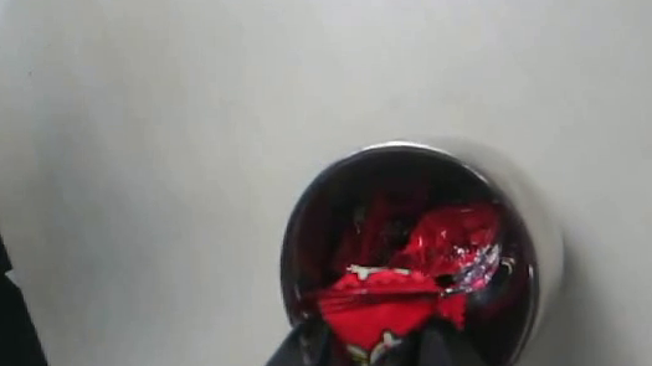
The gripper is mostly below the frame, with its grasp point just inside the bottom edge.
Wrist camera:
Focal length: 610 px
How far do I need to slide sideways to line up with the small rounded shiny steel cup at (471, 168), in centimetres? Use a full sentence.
The arm's lateral step to align the jaws with the small rounded shiny steel cup at (471, 168) is 2.2 centimetres right.

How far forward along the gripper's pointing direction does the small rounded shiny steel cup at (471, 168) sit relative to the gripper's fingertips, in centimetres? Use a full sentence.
Looking down the gripper's axis, the fingertips are behind the small rounded shiny steel cup at (471, 168) by 3.5 centimetres.

